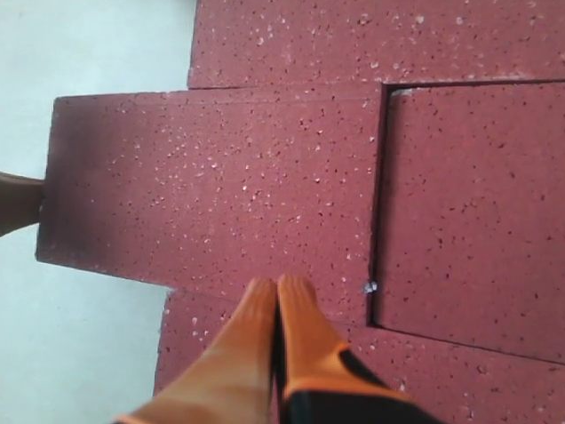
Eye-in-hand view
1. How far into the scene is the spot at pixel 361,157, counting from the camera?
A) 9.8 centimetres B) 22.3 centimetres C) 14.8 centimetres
B)
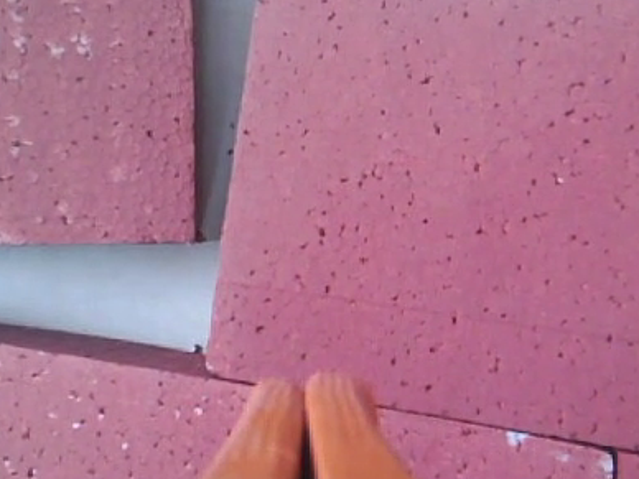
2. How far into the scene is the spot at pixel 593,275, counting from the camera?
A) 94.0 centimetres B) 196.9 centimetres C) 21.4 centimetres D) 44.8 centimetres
C)
